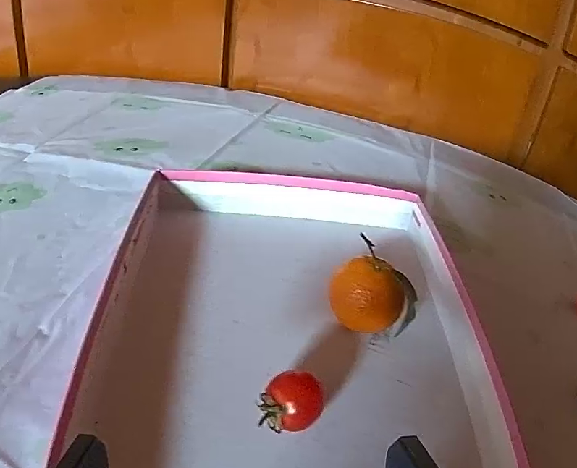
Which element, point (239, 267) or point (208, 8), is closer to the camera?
point (239, 267)

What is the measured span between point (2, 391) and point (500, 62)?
54.5 cm

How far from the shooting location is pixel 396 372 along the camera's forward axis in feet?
0.701

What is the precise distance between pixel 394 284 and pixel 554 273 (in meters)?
0.203

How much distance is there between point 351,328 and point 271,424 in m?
0.075

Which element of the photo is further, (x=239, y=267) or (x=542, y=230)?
(x=542, y=230)

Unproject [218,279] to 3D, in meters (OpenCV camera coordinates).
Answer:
(-0.040, 0.026, 0.251)

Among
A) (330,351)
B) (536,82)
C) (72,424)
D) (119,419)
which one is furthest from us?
(536,82)

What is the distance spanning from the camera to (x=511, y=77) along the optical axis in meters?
0.450

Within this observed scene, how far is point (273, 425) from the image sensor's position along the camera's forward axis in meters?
0.178

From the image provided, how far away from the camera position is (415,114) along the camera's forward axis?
513 mm

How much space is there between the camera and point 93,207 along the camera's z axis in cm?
30.6

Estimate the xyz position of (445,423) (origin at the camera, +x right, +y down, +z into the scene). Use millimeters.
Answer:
(78, 88, 192)

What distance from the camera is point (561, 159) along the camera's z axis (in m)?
0.474

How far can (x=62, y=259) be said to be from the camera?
256mm

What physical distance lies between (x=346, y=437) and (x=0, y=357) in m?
0.178

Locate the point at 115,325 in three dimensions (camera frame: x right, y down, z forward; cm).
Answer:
(-8.6, 4.4, 20.5)

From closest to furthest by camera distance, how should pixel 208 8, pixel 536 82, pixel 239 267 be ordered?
pixel 239 267
pixel 536 82
pixel 208 8

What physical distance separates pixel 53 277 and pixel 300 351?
0.154m

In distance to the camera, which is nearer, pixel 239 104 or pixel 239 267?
pixel 239 267

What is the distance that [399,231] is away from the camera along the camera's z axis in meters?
0.320

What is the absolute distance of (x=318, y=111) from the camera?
0.508m

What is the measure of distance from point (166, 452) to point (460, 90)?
1.587 feet
